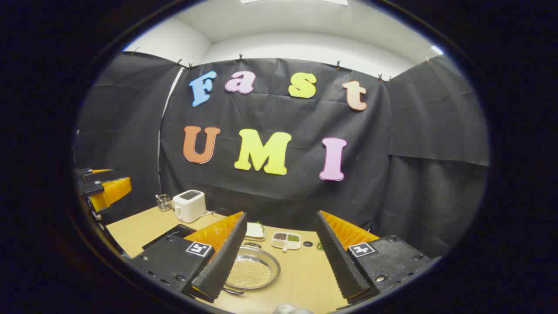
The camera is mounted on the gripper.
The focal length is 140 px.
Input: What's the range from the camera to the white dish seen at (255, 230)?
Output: Looks like 66.8 cm.
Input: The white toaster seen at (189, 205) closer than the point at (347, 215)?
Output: Yes
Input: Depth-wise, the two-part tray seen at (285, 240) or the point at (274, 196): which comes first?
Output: Looks like the two-part tray seen at (285, 240).
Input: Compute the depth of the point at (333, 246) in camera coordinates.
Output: Close to 7.9 cm.
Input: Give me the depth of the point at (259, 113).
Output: 93.9 cm from the camera.
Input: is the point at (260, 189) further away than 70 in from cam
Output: No
